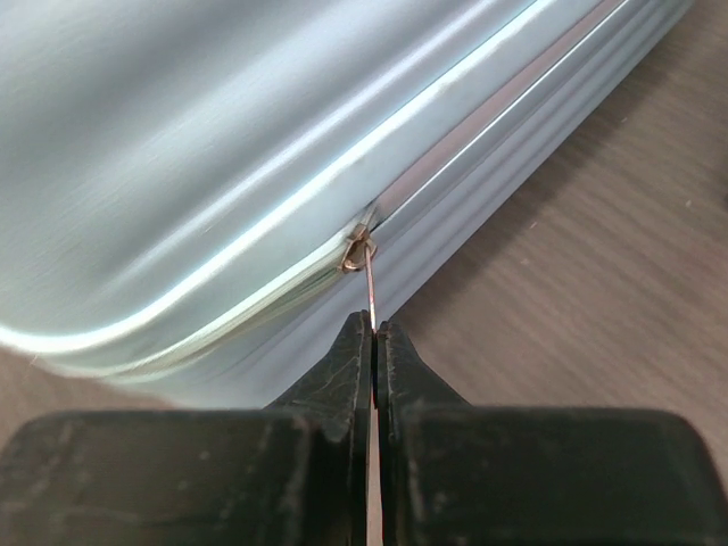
[request] Please tell me the depth of point [612, 257] as seen from the camera. (Unit: cm) Leave out the unit.
[reply] 26.5
[request] Which is closest to the camera between point [355, 413] and point [597, 208]?
[reply] point [355, 413]
[request] Camera-to-point [511, 512] range? (Unit: cm) Leave out the unit.
[reply] 3.0
[request] Estimate depth: point [686, 259]. (Unit: cm) Leave out the unit.
[reply] 25.7
[request] Tell me: point [230, 337] or point [7, 366], which is nearer the camera?
[reply] point [230, 337]
